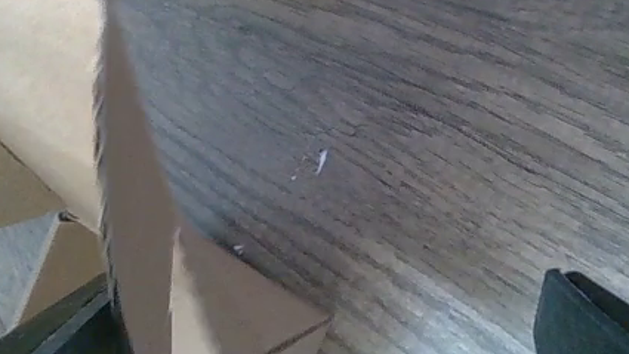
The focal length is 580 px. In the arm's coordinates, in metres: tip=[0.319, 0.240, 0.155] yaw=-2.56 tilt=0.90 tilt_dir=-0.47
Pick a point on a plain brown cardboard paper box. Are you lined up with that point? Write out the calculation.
Plain brown cardboard paper box: at (3, 21)
Spot straight below the gripper: (547, 293)
Gap right in the picture ≈ -0.041 m
Gap up in the picture ≈ 0.045 m
Picture right, in the arm's axes = (cos(yaw), sin(yaw)) = (cos(-2.56), sin(-2.56)) = (-0.836, -0.549)
Picture up, in the arm's axes = (-sin(yaw), cos(yaw)) = (0.549, -0.836)
Move = gap right × picture right + gap up × picture up = -0.041 × (-0.836, -0.549) + 0.045 × (0.549, -0.836) = (0.059, -0.015) m
New position = tip + move = (0.319, 0.240) + (0.059, -0.015) = (0.378, 0.225) m
Length of the move = √(0.059² + (-0.015)²) = 0.061 m
Lined up (within 0.02 m)? 0.061 ≥ 0.02, so no
